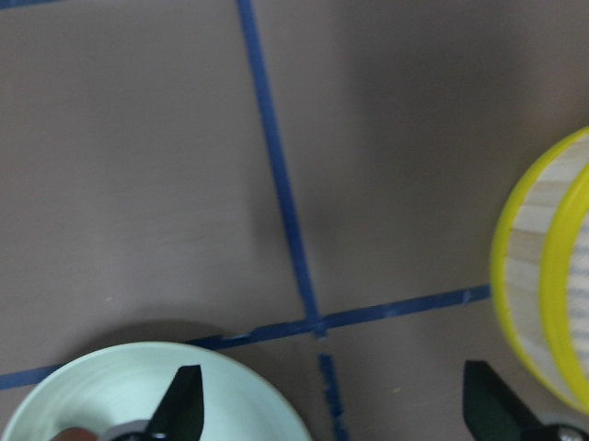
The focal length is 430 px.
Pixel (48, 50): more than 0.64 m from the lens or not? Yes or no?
no
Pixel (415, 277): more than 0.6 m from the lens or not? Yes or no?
no
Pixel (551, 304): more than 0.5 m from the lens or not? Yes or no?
no
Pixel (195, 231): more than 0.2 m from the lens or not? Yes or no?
yes
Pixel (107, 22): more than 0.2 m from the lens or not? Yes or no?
yes
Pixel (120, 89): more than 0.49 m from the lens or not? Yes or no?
no
